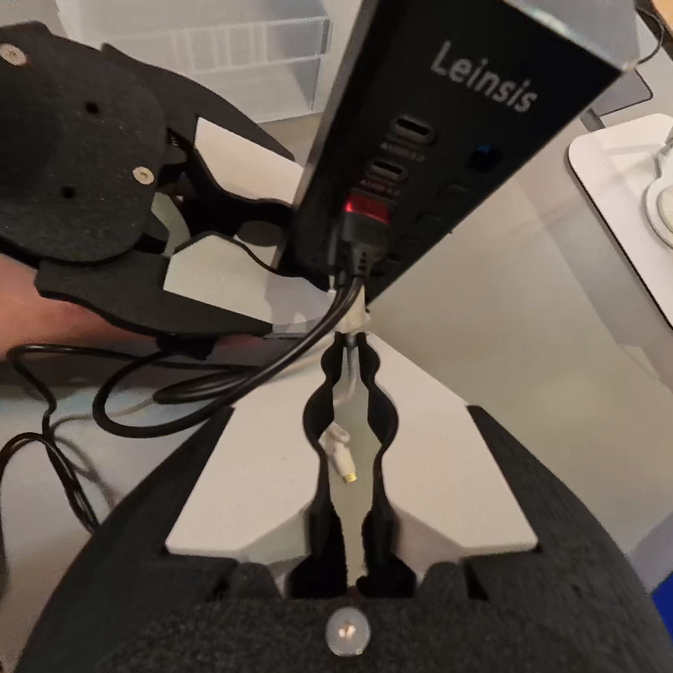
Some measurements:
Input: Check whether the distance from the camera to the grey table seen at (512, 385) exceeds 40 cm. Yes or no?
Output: No.
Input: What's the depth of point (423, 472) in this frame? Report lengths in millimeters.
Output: 74 mm.
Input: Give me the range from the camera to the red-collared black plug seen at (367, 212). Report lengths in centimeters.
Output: 11.5 cm.
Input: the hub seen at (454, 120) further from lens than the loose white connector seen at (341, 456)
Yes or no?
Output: No.
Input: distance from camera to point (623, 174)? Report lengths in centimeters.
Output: 37.0 cm.
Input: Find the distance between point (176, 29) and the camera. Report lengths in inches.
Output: 9.2 in.
